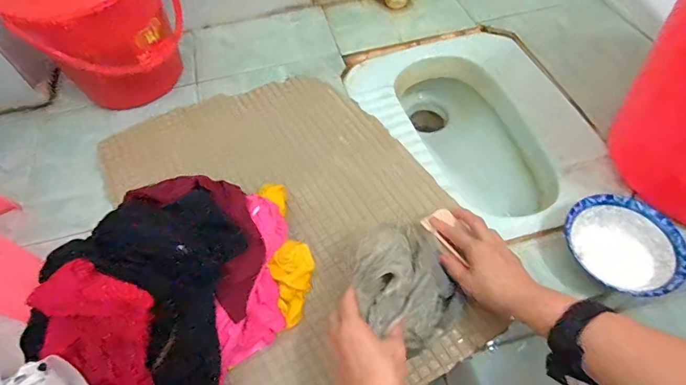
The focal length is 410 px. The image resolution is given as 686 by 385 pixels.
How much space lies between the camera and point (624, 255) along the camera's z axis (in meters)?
0.557

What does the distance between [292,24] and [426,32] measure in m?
0.284

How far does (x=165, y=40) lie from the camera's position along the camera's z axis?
0.732 metres

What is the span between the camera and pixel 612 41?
2.512ft

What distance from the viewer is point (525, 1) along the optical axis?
2.956 ft

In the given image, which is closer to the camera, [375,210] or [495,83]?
[375,210]

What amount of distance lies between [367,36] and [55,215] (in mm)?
661

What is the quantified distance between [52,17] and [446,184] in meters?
0.648

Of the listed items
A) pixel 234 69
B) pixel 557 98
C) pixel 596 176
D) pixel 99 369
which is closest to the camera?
pixel 99 369

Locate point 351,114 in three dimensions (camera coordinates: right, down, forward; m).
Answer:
(0.016, -0.140, 0.737)

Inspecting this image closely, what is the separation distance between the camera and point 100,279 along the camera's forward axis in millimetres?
415

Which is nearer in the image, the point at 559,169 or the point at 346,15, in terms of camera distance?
the point at 559,169

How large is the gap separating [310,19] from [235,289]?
61.3cm

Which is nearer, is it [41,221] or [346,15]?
[41,221]

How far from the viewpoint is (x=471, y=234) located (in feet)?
1.713

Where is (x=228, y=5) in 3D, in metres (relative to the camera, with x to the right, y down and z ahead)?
(-0.255, -0.415, 0.910)

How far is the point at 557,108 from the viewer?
716mm

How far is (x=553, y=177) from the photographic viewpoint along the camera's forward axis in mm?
665

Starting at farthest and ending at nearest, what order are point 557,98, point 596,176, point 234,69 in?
1. point 234,69
2. point 557,98
3. point 596,176

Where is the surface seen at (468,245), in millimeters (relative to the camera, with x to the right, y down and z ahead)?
(157, 66, 514)

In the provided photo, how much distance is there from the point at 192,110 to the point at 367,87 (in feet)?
1.082

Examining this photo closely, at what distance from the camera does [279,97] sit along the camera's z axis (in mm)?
772

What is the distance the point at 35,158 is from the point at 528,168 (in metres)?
0.876
